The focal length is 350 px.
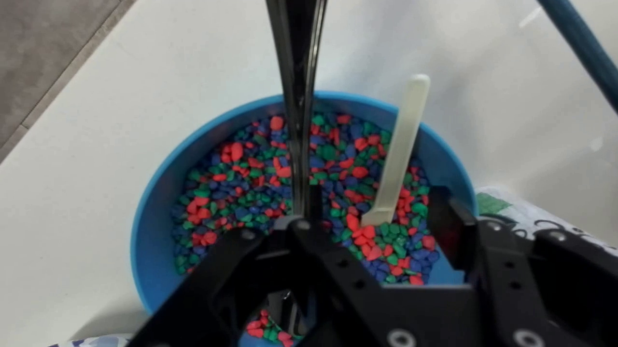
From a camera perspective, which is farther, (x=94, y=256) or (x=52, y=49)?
(x=52, y=49)

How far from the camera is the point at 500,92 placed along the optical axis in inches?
8.87

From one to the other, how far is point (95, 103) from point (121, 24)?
0.046m

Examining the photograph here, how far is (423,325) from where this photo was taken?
83 mm

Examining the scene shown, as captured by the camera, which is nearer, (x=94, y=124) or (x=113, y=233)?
(x=94, y=124)

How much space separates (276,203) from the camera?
21.2 cm

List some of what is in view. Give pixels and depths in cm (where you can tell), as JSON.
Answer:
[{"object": "metal spoon", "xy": [297, 97], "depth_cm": 13.4}, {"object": "cereal", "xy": [241, 193], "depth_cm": 19.8}, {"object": "white knife", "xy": [400, 145], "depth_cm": 16.1}, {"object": "blue-green cable", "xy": [586, 53]}]

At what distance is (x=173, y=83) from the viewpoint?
0.654 ft

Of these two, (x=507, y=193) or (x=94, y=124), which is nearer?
(x=94, y=124)

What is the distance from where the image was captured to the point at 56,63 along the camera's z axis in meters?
0.968

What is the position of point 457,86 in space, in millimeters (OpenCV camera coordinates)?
(91, -55, 220)

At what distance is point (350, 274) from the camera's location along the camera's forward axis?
0.093m

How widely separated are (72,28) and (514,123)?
3.606ft

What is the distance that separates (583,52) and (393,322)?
14.0cm

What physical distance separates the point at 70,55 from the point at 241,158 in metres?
1.044

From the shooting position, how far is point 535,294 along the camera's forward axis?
8.5cm

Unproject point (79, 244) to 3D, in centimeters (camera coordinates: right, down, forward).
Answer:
(-15.1, 4.6, 23.1)

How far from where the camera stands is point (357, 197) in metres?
0.199
